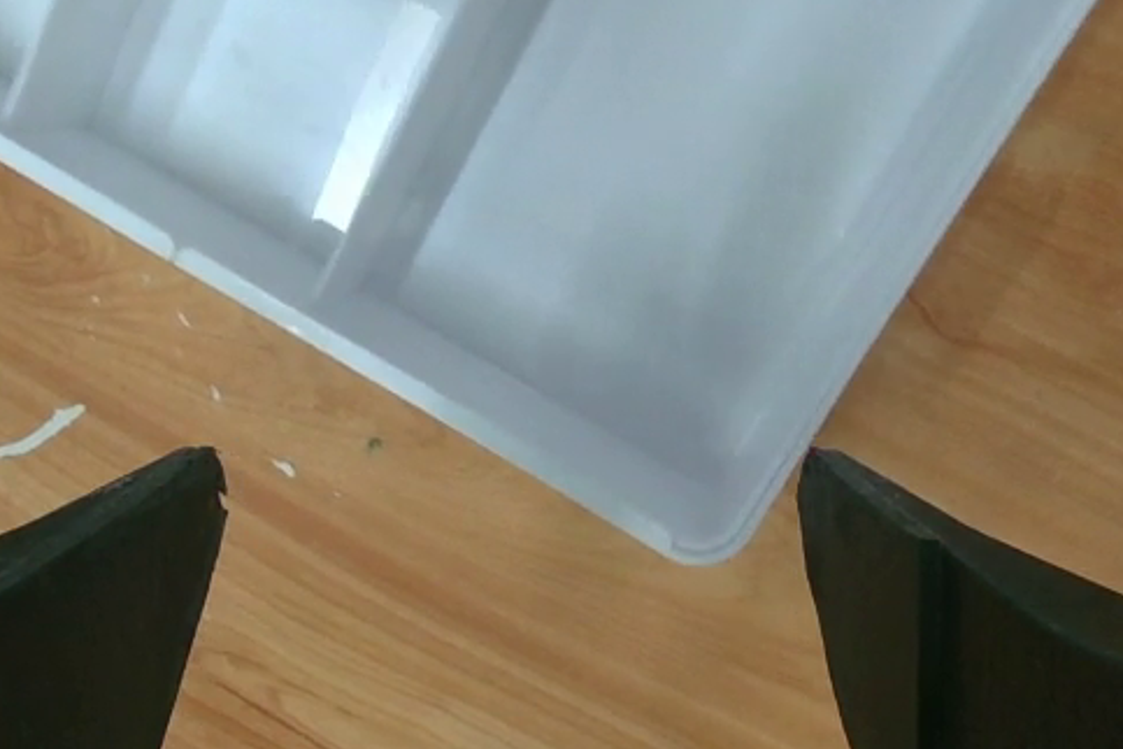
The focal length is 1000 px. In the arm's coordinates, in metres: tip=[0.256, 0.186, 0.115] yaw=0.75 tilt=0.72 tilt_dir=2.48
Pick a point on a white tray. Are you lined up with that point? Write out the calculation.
White tray: pixel (538, 70)
Spot straight below the gripper: (579, 359)
Error right in the image ~ -0.010 m
Error up in the image ~ 0.068 m
Image right, in the arm's axes = (cos(yaw), sin(yaw)) = (cos(0.75), sin(0.75)) = (0.732, 0.682)
Image up, in the arm's axes = (-sin(yaw), cos(yaw)) = (-0.682, 0.732)
Move = error right * image right + error up * image up = -0.010 * (0.732, 0.682) + 0.068 * (-0.682, 0.732) = (-0.054, 0.043) m
New position = tip + move = (0.256, 0.186) + (-0.054, 0.043) = (0.202, 0.229) m
Distance to move = sqrt((-0.054)**2 + 0.043**2) = 0.069 m
Lined up (within 0.02 m)? 0.069 >= 0.02, so no
